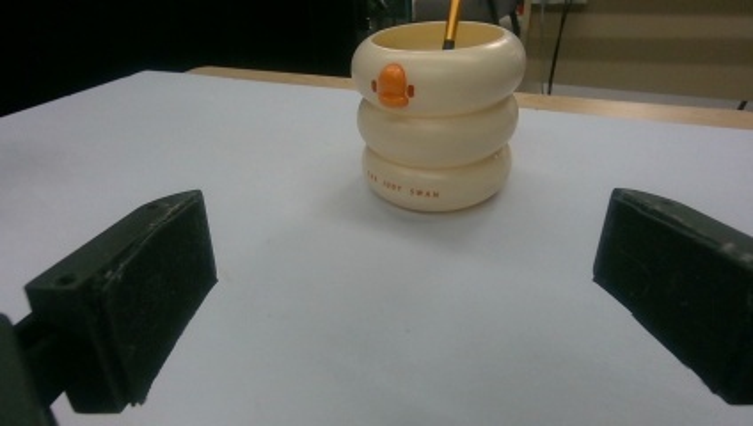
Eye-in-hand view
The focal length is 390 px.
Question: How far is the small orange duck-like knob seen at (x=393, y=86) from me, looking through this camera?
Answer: 0.200 metres

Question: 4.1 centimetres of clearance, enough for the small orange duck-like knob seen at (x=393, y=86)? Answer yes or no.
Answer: yes

